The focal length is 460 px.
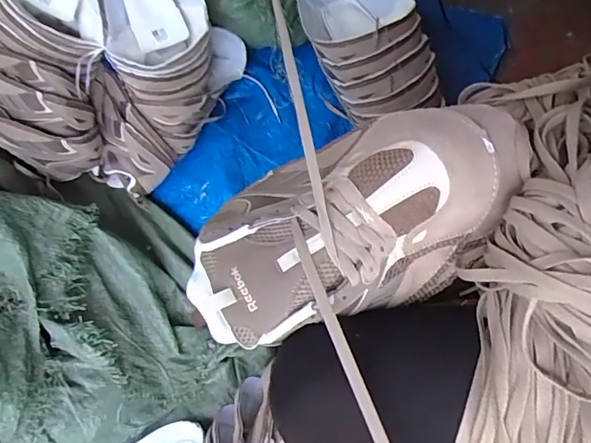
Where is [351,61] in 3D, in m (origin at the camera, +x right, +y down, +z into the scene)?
(0.090, -0.256, 0.734)

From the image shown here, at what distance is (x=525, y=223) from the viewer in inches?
10.72

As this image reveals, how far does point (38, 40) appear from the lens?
73.5cm

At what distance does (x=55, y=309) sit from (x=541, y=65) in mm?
981

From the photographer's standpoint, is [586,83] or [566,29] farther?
[566,29]

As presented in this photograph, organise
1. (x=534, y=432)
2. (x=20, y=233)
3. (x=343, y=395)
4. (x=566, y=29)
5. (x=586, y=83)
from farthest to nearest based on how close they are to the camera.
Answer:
(x=566, y=29) → (x=20, y=233) → (x=343, y=395) → (x=586, y=83) → (x=534, y=432)

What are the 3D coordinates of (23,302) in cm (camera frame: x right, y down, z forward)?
(-39.9, 11.9, 67.4)

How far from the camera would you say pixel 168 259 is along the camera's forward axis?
0.839 metres

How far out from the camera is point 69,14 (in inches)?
30.29

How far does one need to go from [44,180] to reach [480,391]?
74.7 centimetres

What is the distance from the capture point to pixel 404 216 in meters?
0.310

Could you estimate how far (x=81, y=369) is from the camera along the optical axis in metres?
0.703

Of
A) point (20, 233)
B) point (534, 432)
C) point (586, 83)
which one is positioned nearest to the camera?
point (534, 432)

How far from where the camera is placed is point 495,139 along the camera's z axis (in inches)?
11.38

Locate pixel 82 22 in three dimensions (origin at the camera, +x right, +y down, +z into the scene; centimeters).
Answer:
(-35.9, -33.7, 77.4)

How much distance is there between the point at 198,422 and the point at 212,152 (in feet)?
1.628

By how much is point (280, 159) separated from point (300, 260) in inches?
24.43

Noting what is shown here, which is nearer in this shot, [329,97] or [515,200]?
[515,200]

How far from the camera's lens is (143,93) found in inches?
32.12

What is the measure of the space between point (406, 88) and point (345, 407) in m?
0.531

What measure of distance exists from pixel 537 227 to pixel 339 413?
22.1 centimetres

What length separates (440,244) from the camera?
324 mm

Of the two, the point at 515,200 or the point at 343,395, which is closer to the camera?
the point at 515,200
